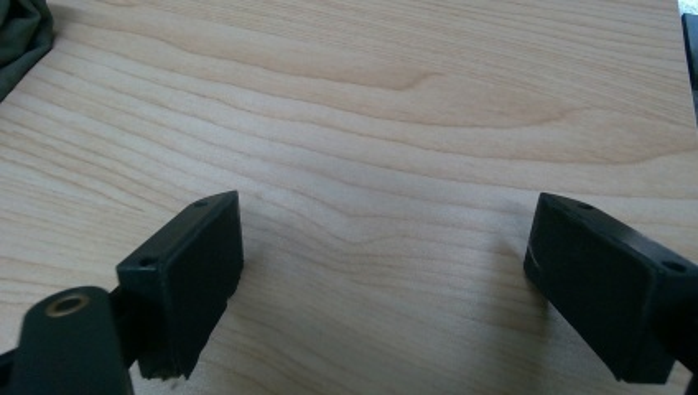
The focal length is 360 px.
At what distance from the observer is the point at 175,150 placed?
0.121 metres

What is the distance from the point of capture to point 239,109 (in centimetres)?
12.8

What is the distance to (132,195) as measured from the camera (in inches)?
4.47

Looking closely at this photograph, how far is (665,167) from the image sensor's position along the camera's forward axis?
0.116m

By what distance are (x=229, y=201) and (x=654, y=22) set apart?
7.10 inches

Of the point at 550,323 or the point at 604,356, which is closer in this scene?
the point at 604,356

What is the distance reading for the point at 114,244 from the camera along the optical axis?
0.106 m

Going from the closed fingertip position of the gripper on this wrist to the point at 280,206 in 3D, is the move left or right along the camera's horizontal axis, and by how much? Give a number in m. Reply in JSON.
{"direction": "left", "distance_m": 0.030}

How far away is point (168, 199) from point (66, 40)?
9.5 centimetres

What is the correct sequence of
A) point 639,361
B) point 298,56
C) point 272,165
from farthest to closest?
point 298,56, point 272,165, point 639,361

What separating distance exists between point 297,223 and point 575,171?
0.298ft

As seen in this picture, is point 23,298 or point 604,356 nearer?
point 604,356

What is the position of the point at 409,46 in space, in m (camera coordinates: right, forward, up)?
(0.024, 0.142, 0.060)

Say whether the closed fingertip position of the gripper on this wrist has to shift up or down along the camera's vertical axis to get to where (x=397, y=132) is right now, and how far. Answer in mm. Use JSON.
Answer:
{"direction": "up", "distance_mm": 29}

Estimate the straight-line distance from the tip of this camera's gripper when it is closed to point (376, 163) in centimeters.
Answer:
1.8

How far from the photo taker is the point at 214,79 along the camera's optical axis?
13.5 cm

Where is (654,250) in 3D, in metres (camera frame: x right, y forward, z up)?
(0.054, 0.063, -0.010)

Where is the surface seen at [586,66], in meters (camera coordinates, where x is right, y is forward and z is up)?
(0.091, 0.136, 0.050)

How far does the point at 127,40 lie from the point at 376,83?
104 millimetres

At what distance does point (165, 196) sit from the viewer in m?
0.113

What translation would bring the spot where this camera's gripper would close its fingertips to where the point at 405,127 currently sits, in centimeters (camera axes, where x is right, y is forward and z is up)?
(1.1, 1.1, 3.1)

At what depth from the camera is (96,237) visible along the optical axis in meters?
0.107

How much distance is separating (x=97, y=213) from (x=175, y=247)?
0.066m

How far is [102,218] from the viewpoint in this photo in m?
0.110

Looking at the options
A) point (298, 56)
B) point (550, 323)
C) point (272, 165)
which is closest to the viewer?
point (550, 323)

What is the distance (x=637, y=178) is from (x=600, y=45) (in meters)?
0.061
